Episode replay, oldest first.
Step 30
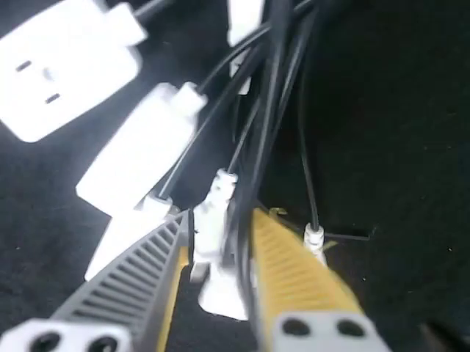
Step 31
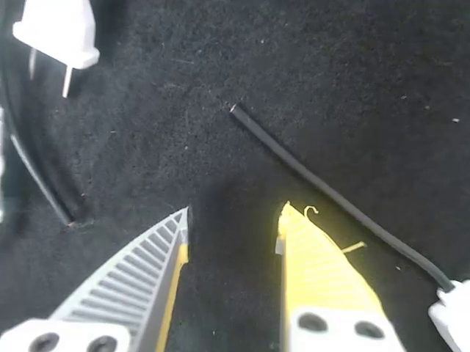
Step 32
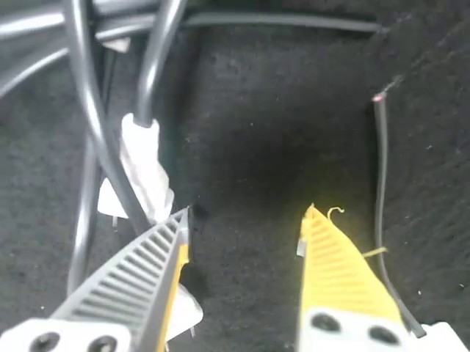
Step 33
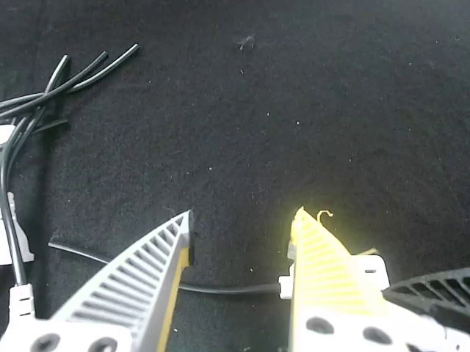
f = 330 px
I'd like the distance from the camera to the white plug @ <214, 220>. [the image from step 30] 13 centimetres
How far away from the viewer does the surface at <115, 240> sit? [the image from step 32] 13 centimetres
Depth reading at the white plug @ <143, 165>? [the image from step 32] 10 centimetres
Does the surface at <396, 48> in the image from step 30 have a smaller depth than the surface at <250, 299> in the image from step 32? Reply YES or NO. YES
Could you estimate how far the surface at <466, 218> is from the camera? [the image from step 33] 22 centimetres
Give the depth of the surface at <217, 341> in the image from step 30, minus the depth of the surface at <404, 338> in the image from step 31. 6 centimetres
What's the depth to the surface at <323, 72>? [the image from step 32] 10 centimetres
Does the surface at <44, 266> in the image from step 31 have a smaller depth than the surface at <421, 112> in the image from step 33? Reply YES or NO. YES
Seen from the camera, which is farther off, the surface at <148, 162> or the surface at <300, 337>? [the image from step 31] the surface at <148, 162>
